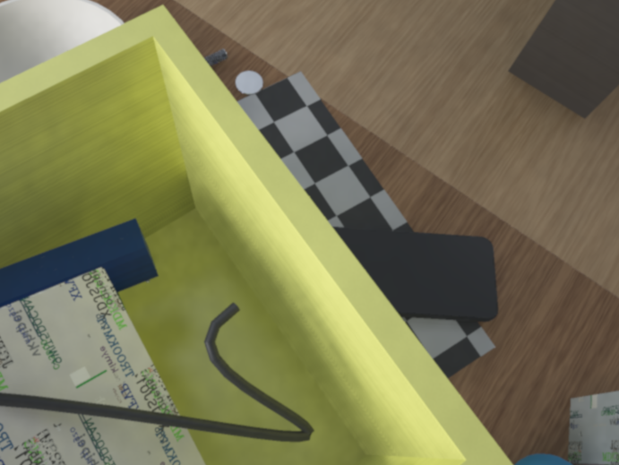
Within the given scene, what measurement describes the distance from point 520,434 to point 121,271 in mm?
318

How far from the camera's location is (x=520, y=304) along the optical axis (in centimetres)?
48.2

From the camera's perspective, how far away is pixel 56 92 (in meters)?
0.271

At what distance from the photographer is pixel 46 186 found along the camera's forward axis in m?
0.327

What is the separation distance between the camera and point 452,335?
46.7 centimetres

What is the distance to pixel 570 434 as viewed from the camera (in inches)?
17.60

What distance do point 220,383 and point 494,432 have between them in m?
0.209

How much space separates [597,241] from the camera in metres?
1.361

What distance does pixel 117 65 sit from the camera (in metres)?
0.281

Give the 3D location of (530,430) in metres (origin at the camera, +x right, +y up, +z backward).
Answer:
(0.167, -0.150, -0.448)

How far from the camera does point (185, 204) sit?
464 millimetres

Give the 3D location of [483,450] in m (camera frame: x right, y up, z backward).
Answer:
(0.066, -0.083, -0.227)

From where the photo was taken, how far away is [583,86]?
54.97 inches

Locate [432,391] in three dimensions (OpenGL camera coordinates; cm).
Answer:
(4.8, -6.3, -23.3)
